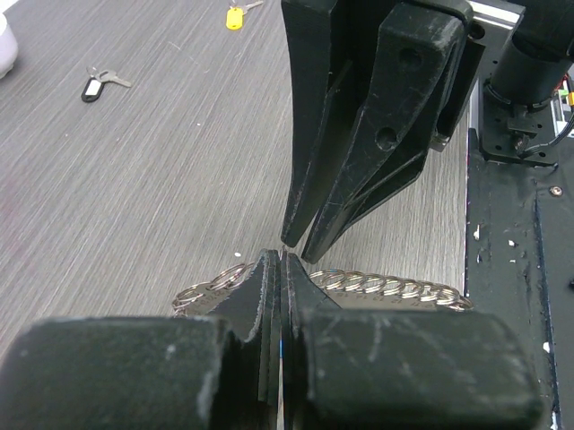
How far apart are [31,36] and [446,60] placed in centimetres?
62.2

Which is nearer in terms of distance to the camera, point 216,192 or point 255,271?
point 255,271

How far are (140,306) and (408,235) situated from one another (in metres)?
0.236

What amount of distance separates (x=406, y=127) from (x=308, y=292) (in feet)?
0.243

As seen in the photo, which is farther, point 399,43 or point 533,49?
point 533,49

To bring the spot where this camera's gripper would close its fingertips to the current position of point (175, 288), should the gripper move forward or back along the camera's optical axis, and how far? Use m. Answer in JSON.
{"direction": "forward", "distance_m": 0.145}

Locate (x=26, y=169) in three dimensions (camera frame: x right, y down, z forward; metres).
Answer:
(-0.280, -0.051, 0.373)

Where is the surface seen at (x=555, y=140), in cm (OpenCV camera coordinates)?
(26.6, -7.6, 34.6)

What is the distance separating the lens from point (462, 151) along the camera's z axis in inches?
14.17

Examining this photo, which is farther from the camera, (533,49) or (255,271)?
(533,49)

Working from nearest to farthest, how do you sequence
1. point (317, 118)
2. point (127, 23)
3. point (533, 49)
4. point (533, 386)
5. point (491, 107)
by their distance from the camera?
point (533, 386) → point (317, 118) → point (533, 49) → point (491, 107) → point (127, 23)

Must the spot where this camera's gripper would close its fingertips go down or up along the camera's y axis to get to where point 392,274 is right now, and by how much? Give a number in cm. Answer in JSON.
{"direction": "down", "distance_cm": 3.0}

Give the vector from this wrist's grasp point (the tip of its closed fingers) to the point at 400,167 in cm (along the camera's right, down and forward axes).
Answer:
(5.9, -4.3, 2.4)

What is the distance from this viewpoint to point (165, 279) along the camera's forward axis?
29.9 centimetres

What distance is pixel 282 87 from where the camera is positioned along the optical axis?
0.424 meters

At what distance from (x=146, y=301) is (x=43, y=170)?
0.204 metres

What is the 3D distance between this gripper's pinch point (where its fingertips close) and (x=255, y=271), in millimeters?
35

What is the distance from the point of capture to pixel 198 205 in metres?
0.338

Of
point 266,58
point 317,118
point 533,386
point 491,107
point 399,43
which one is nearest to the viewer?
point 533,386

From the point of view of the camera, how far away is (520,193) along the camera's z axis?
0.329 metres

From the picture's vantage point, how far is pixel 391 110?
0.422ft

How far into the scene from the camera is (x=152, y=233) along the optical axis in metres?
0.324

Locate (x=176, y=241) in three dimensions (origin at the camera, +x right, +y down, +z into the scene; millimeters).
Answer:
(-101, 22, 318)

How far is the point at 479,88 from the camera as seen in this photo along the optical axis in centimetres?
39.6

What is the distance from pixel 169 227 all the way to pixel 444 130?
0.809 feet

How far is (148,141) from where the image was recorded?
0.386 meters

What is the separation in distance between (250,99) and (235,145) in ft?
0.239
